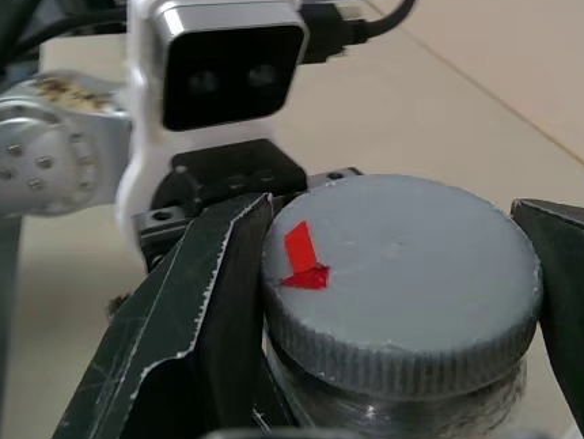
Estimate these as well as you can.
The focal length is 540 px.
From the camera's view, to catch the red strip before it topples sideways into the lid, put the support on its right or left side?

right

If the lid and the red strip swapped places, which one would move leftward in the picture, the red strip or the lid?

the lid

